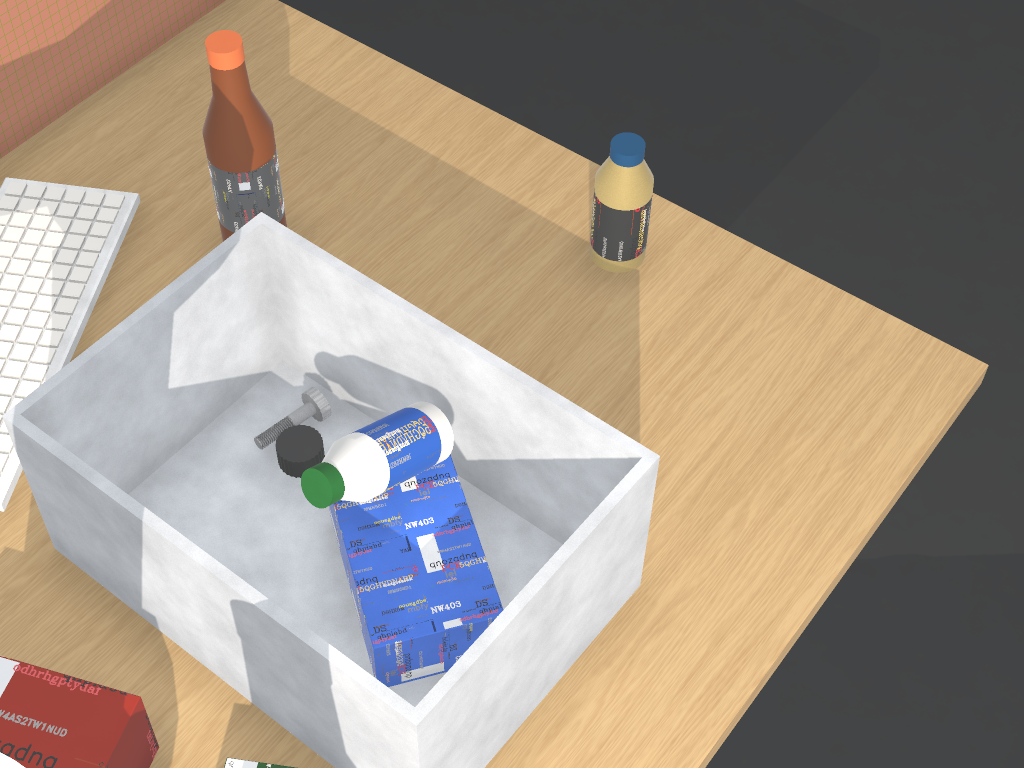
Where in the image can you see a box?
[416,575]

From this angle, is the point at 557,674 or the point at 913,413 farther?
the point at 913,413

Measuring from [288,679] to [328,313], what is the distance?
316mm

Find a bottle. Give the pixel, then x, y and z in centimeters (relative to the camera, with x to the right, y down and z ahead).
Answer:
(621, 206), at (9.5, -15.5, 133.5)

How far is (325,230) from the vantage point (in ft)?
4.684

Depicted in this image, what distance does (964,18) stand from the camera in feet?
9.311

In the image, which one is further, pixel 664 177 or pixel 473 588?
pixel 664 177

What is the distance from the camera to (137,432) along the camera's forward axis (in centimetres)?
120.0

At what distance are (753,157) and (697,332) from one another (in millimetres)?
1304

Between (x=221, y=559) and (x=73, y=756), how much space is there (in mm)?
225

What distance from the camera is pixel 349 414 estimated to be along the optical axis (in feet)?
4.226

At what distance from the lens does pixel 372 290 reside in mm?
1152

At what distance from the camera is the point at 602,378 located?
1.321 m

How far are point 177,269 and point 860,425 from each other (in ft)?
2.044

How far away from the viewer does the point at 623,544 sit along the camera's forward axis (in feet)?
3.594

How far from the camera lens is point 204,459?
125.6 cm

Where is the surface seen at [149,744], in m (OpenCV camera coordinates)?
(-0.255, 0.254, 1.077)

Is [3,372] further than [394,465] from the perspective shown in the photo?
Yes

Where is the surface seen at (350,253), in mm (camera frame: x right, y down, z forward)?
(-149, -120, 1410)
